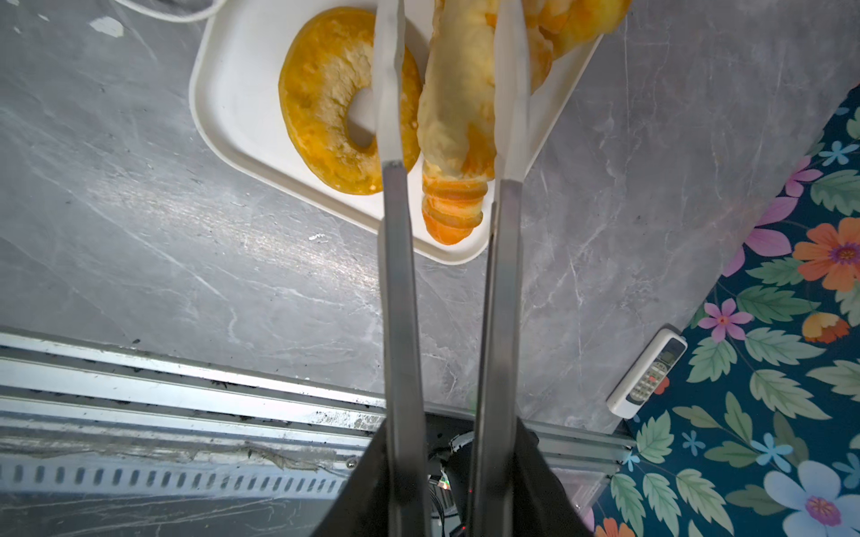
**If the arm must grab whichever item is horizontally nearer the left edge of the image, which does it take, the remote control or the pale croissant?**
The pale croissant.

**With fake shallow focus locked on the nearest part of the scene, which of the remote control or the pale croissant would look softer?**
The remote control.

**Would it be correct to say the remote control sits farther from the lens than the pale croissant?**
Yes.

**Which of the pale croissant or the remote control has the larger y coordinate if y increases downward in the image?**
The remote control.

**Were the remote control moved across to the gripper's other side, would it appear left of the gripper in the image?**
Yes.

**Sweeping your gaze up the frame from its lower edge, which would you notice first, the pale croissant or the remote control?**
The remote control.

